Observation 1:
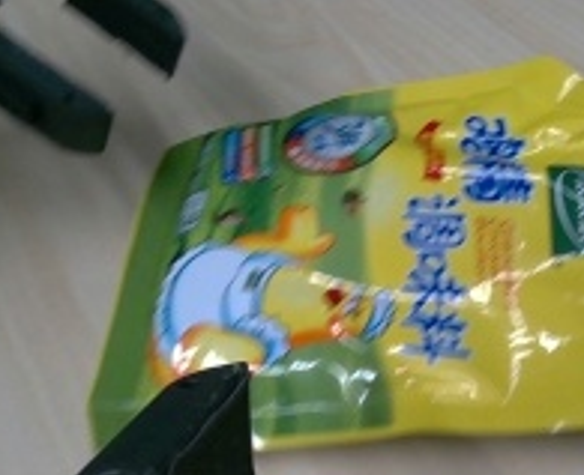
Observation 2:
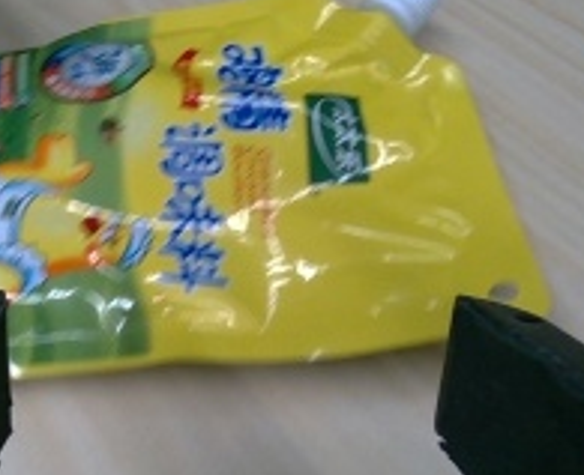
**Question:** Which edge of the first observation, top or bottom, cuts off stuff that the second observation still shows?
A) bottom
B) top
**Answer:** A

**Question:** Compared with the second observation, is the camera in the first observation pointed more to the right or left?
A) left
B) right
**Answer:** A

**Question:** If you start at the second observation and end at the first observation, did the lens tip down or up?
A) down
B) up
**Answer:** B

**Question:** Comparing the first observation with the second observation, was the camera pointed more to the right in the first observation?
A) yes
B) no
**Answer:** B

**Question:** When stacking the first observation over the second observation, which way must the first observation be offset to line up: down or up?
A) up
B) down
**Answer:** A

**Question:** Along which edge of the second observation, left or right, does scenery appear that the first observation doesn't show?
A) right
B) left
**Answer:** A

